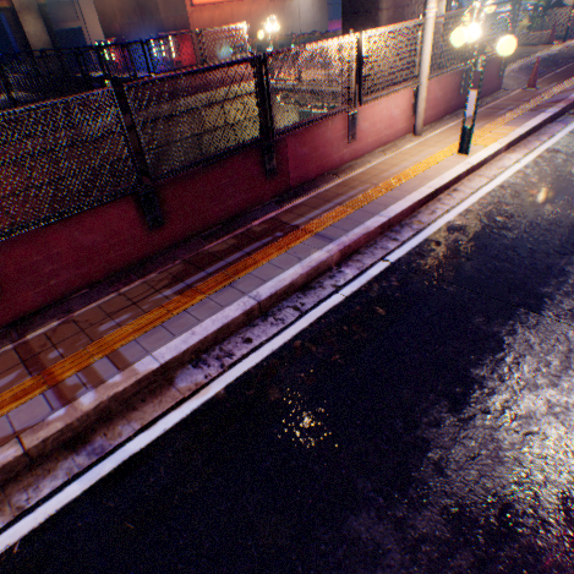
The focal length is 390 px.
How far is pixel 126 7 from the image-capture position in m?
27.5

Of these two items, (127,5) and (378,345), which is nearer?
(378,345)

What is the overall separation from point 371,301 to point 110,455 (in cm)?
332

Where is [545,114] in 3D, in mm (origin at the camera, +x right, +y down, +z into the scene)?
(6270, -4159, 10098)

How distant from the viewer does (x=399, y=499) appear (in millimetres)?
2867

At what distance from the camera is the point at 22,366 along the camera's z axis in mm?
4165

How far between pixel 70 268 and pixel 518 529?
17.8 feet

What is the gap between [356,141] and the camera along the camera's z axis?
844 cm

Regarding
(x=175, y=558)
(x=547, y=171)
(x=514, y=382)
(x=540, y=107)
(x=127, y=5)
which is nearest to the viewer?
(x=175, y=558)

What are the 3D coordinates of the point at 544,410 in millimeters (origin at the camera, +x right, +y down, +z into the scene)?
(2224, 1085, 3412)

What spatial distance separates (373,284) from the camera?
17.1ft

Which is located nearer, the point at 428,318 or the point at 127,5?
the point at 428,318

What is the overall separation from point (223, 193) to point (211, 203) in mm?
276

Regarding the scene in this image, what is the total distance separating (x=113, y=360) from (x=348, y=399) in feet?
8.24

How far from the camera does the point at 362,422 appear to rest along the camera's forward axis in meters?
3.46

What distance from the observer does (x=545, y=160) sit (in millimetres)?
8179

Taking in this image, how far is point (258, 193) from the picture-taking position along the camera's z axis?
6996 mm

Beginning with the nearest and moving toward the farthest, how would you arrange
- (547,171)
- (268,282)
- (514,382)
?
(514,382)
(268,282)
(547,171)

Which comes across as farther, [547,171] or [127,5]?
[127,5]

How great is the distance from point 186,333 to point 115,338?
841mm

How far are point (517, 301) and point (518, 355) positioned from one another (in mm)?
935

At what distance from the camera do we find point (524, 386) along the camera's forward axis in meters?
3.65

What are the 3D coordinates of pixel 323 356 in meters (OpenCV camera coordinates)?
(0.39, 0.76, 4.18)
